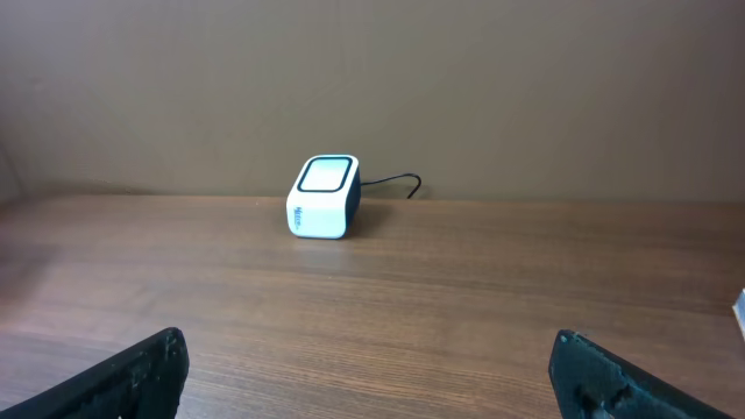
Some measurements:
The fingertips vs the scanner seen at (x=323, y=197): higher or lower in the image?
Lower

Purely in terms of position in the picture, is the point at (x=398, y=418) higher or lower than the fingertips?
Lower

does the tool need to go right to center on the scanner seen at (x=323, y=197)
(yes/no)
No

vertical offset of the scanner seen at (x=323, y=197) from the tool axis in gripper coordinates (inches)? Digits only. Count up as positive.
-5.2

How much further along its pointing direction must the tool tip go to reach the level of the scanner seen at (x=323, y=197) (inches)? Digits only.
16.3

